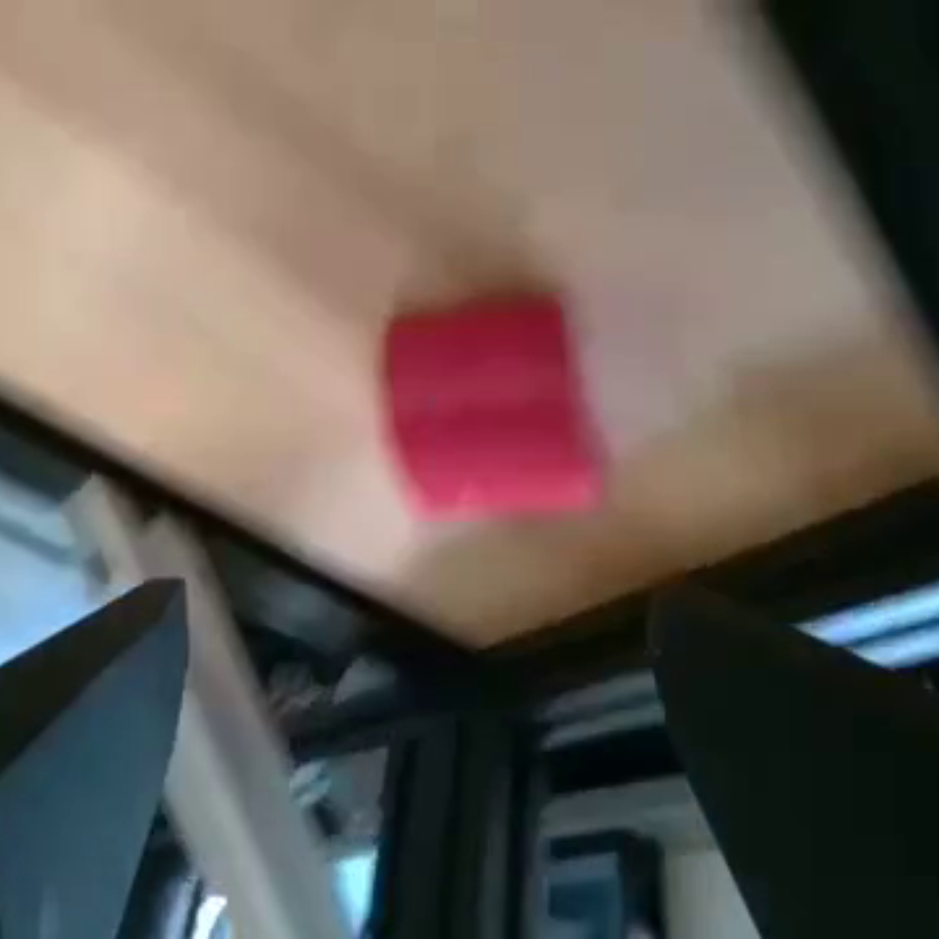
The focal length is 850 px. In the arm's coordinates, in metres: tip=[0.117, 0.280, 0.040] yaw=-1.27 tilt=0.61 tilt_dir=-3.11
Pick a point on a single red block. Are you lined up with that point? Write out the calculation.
Single red block: at (489, 402)
Where the gripper would land if lowered straight down: (459, 405)
Offset right in the image ≈ 0.004 m
Offset up in the image ≈ 0.001 m
Image right, in the arm's axes = (cos(yaw), sin(yaw)) = (cos(-1.27), sin(-1.27)) = (0.296, -0.955)
Image up, in the arm's axes = (-sin(yaw), cos(yaw)) = (0.955, 0.296)
Move = offset right · image right + offset up · image up = 0.004 · (0.296, -0.955) + 0.001 · (0.955, 0.296) = (0.002, -0.004) m
Target = tip + move = (0.117, 0.280) + (0.002, -0.004) = (0.119, 0.276) m
Distance to move = √(0.002² + (-0.004)²) = 0.004 m
Lined up (within 0.02 m)? 0.004 < 0.02, so yes
